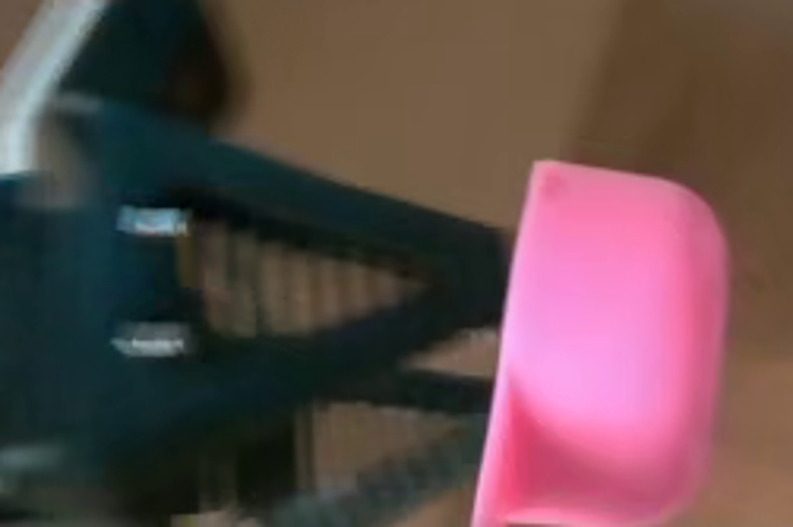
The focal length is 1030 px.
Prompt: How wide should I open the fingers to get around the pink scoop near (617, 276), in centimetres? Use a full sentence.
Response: The estimated width of the pink scoop near (617, 276) is 2.5 centimetres.

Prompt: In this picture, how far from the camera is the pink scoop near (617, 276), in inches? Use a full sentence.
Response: The z-distance from the camera to the pink scoop near (617, 276) is 4.5 inches.

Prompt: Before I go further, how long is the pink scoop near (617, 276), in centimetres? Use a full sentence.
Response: At full length, the pink scoop near (617, 276) measures close to 4.1 centimetres.

